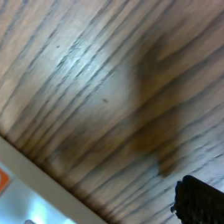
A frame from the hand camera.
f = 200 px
In this wrist-cam shot, is the strip at pixel (23, 163) right of the fingers? Answer: No.
Could you estimate how far the strip at pixel (23, 163) is from the camera? Answer: 5 inches.
